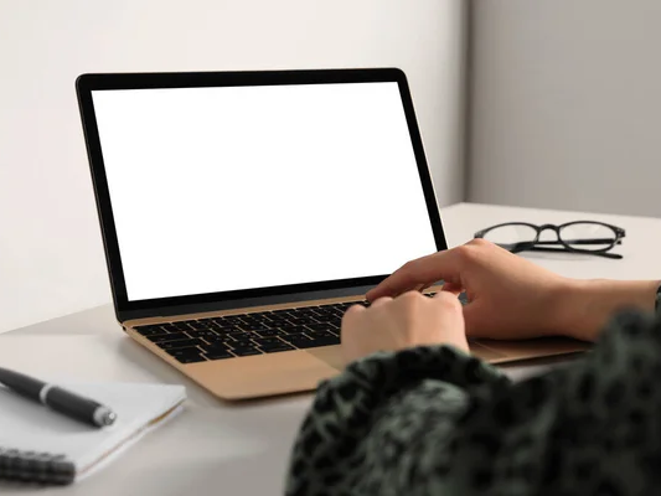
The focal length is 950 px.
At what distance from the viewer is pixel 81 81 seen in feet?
3.04

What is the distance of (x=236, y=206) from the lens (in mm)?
991

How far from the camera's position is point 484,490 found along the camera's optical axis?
0.33 m

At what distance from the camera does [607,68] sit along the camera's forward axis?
3109mm

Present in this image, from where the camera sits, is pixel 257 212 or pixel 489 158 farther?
pixel 489 158

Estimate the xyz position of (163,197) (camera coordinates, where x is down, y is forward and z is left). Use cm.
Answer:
(-5, 95, 17)

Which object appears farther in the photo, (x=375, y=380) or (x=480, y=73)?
(x=480, y=73)

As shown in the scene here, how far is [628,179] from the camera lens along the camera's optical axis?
3.15 meters

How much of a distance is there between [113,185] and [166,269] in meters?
0.10

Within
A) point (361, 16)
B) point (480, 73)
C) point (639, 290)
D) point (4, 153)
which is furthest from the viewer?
point (480, 73)

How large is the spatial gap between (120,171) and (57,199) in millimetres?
1056

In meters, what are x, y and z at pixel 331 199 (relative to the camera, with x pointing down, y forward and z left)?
(-0.05, 1.05, 0.00)

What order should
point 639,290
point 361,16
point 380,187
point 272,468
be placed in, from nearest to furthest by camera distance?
point 272,468 < point 639,290 < point 380,187 < point 361,16

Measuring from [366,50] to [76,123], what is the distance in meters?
1.18

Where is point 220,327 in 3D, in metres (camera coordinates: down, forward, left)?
(0.07, 0.87, 0.10)

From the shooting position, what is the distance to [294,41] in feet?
8.49

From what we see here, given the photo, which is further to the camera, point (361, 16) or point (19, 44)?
point (361, 16)

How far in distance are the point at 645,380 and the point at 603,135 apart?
9.85ft

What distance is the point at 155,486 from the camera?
0.56 metres

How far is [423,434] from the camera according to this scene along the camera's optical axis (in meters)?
0.40

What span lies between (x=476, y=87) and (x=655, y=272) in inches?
92.0

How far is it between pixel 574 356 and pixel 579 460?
1.72 feet

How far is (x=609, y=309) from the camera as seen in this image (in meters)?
0.87
